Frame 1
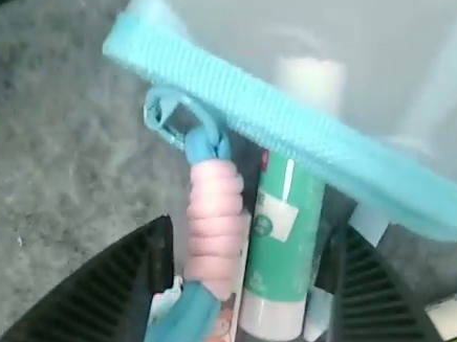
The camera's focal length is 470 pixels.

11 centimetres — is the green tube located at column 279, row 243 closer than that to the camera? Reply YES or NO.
NO

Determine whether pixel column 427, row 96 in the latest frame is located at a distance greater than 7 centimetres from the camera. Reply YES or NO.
YES

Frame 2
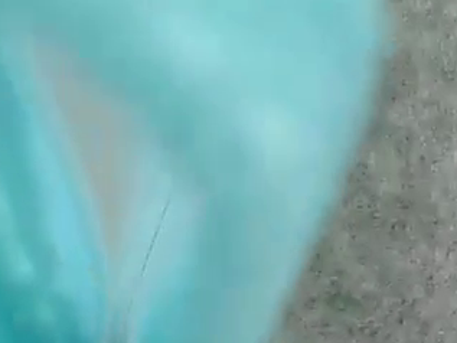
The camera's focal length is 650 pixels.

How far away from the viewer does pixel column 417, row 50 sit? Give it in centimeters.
Close to 25.2 centimetres.

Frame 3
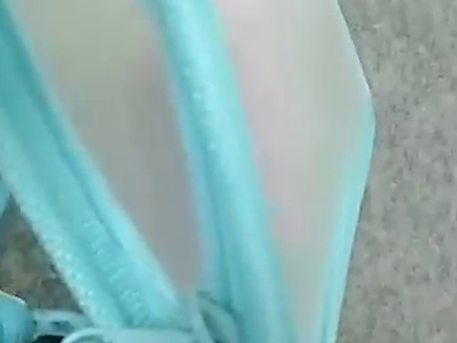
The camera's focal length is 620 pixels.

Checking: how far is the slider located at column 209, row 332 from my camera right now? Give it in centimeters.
9.2 centimetres.

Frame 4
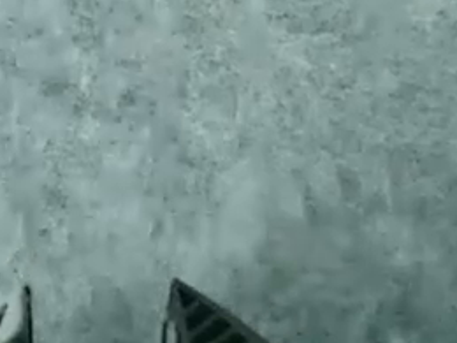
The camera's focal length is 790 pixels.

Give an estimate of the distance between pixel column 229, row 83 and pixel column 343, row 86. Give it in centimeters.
I'd say 2.3 centimetres.

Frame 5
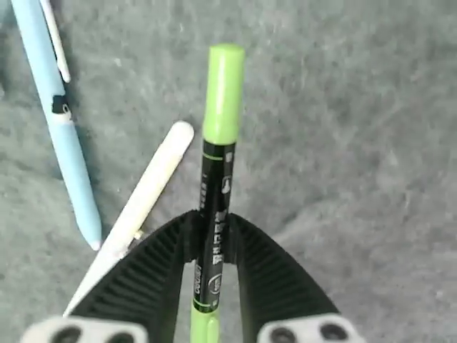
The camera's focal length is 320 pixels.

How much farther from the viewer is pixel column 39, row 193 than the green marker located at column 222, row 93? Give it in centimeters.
About 6.9 centimetres further away.

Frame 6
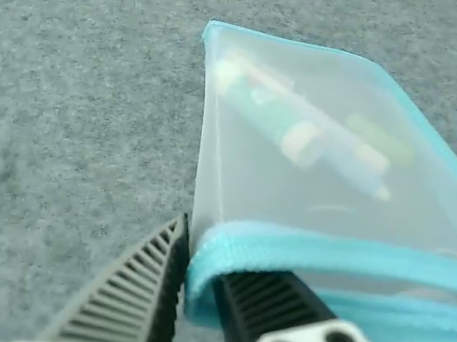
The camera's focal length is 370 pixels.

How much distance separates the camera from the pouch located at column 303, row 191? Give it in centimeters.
Somewhere near 20.5 centimetres.

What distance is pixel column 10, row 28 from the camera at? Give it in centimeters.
About 26.9 centimetres.

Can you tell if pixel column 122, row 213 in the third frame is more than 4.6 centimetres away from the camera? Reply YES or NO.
YES

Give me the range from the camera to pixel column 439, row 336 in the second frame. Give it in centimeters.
Pixel column 439, row 336 in the second frame sits about 26.3 centimetres away.

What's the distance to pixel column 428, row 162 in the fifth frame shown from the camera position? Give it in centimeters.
I'd say 16.6 centimetres.

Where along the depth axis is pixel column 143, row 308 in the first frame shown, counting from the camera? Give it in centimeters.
Pixel column 143, row 308 in the first frame shown sits about 10.8 centimetres away.

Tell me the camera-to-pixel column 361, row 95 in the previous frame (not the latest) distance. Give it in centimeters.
About 15.5 centimetres.

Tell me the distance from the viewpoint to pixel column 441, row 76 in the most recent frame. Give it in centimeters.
Roughly 28.6 centimetres from the viewpoint.

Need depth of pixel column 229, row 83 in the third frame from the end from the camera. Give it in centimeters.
16.3 centimetres, roughly.

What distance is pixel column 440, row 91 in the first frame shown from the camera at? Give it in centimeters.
The camera is 15.2 centimetres from pixel column 440, row 91 in the first frame shown.

